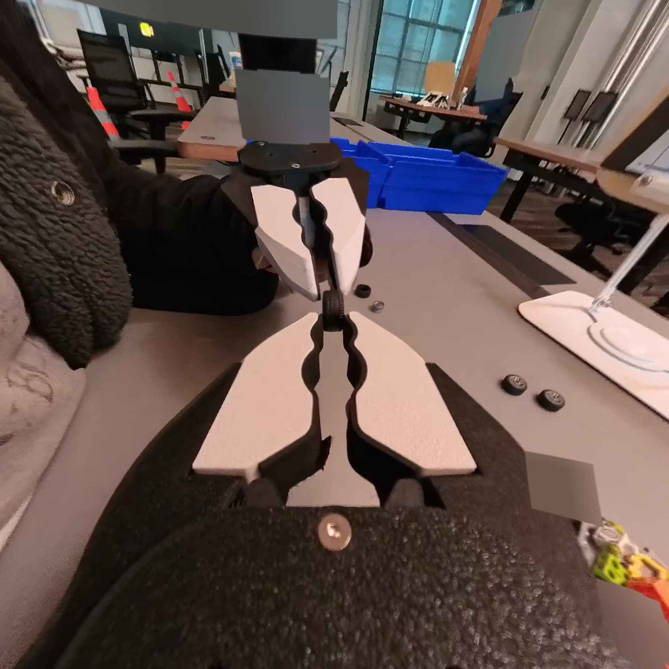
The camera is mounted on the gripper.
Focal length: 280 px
depth to point (317,584): 43 mm
depth to point (21,368): 162 mm
depth to point (467,329): 352 mm
depth to point (99,78): 2883 mm
